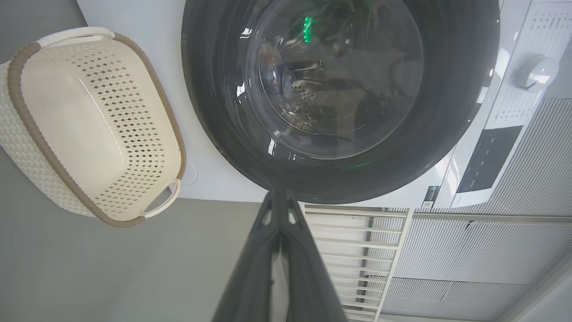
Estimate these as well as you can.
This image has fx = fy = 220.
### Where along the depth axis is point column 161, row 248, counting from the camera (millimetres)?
I'd estimate 574 mm.

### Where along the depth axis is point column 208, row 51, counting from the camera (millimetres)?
I'd estimate 333 mm.

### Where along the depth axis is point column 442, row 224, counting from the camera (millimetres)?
I'd estimate 1084 mm.

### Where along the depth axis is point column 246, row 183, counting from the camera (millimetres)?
I'd estimate 516 mm.

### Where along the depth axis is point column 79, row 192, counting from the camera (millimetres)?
I'd estimate 264 mm.

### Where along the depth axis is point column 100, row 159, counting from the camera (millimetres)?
I'd estimate 423 mm.

